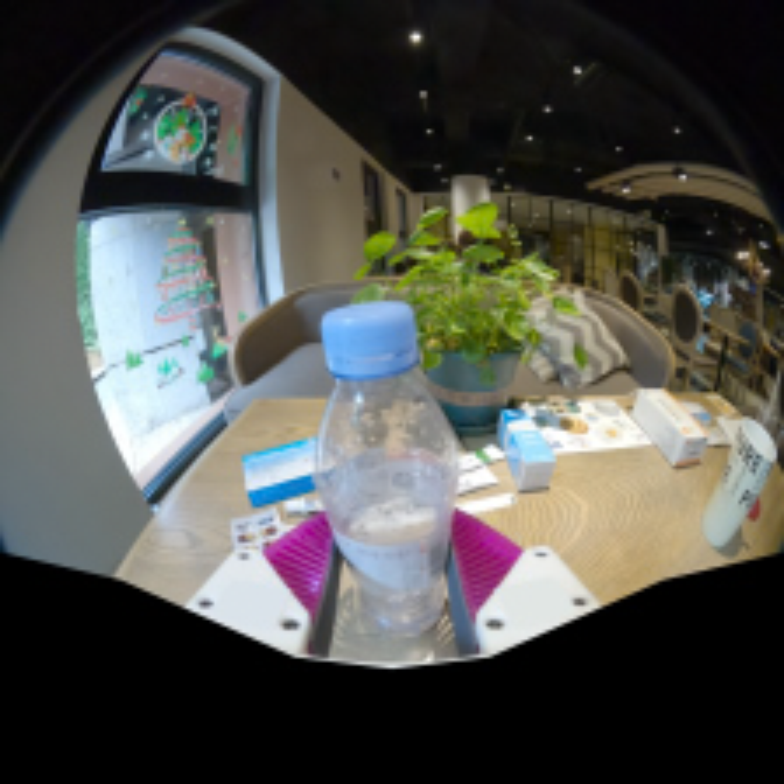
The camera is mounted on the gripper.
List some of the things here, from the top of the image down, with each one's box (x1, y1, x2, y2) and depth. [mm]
- potted green plant: [354, 203, 578, 434], 330 mm
- chair: [620, 270, 644, 312], 2093 mm
- gray sofa: [224, 280, 676, 420], 1290 mm
- gray patterned pillow: [528, 290, 630, 388], 1075 mm
- blue and white box: [500, 410, 556, 490], 287 mm
- blue and white box: [242, 438, 318, 508], 312 mm
- white blister pack: [476, 546, 598, 654], 70 mm
- white blister pack: [186, 550, 312, 654], 69 mm

